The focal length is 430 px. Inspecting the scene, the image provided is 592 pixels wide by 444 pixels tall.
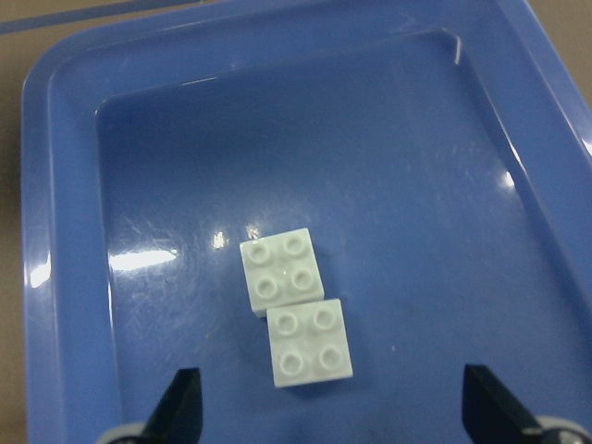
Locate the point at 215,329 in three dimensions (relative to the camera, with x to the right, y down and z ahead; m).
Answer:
(-0.038, 0.051, 0.202)

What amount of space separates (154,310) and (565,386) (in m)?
0.189

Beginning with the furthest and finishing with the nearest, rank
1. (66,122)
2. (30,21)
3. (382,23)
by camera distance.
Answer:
(30,21)
(382,23)
(66,122)

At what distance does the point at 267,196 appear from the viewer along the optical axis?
8.84 inches

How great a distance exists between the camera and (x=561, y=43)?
0.834 ft

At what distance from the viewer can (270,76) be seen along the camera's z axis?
25.1 cm

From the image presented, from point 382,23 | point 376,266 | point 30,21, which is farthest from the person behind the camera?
point 30,21

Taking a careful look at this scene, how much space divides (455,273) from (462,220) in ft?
0.091

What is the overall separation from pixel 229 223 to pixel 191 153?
48mm

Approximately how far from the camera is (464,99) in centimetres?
24.0

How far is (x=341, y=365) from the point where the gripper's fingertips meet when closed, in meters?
0.017

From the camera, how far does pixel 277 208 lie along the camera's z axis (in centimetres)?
22.2

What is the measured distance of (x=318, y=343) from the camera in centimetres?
17.9

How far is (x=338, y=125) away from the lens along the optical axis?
0.780 ft

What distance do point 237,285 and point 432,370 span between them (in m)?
0.098

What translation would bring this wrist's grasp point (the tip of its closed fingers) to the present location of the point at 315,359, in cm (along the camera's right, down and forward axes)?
(-0.4, -0.1, 1.6)

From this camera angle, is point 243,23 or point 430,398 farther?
point 243,23

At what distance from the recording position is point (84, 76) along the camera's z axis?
0.236 m

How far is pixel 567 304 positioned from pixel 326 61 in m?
0.180

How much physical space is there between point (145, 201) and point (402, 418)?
0.535 ft

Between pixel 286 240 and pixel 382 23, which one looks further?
pixel 382 23

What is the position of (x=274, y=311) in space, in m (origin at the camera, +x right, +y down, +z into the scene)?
(-0.010, 0.038, 0.184)

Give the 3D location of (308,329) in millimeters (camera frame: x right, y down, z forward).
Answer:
(4, 45, 181)

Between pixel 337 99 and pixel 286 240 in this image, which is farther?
pixel 337 99

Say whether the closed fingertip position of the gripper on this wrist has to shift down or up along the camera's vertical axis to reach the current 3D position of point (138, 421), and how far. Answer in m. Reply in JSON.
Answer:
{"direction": "down", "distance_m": 0.030}

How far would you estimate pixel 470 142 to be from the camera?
9.08 inches

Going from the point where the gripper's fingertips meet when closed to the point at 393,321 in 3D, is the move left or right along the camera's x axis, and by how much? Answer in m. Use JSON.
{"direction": "right", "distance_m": 0.033}
